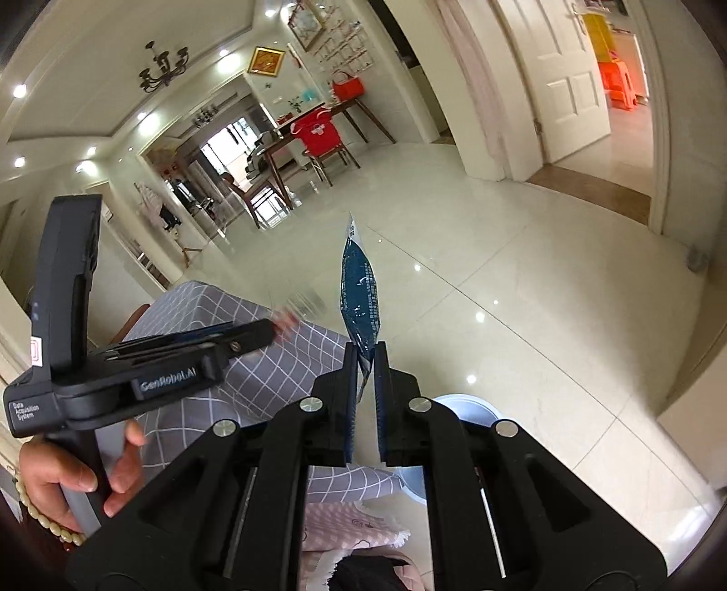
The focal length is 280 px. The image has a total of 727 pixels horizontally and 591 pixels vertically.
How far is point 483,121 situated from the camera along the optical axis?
1.213 meters

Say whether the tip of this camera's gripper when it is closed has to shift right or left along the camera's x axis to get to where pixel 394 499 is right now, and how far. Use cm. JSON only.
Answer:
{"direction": "right", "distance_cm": 7.9}

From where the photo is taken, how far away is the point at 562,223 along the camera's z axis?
39.86 inches

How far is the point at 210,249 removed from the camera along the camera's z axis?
3.722 m

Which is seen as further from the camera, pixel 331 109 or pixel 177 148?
pixel 177 148

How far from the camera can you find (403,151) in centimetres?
260.8

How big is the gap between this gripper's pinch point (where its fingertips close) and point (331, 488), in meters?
0.333

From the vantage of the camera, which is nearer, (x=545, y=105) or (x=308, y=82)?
(x=545, y=105)

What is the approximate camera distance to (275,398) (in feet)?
1.346

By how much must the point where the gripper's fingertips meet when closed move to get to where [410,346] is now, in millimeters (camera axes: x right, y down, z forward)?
(160, 205, 869)

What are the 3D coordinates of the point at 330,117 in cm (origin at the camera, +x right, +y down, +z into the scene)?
(-35.7, -162.7, 244.7)

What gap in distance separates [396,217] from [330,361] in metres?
1.298

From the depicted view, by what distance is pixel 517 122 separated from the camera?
1.152 metres

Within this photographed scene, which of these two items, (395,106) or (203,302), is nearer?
(203,302)

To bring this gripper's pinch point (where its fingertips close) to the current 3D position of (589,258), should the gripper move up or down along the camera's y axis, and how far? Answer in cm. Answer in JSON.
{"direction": "up", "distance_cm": 12.2}

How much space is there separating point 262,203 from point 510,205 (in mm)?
2835

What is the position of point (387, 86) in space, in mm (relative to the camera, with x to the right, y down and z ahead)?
(203, -1883, 2247)

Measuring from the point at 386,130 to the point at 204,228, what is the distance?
343.7cm

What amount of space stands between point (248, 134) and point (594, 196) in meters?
5.217

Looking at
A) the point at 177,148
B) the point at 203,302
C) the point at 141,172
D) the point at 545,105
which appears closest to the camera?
the point at 203,302

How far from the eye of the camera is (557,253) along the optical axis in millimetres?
929

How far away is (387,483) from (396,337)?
2.233 ft

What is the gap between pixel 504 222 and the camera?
3.954ft

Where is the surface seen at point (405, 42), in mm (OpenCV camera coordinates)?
(365, -2192, 1872)

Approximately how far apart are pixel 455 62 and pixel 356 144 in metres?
2.832

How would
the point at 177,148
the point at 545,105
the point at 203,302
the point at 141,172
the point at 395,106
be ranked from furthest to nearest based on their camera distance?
the point at 177,148
the point at 141,172
the point at 395,106
the point at 545,105
the point at 203,302

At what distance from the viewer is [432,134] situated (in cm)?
243.7
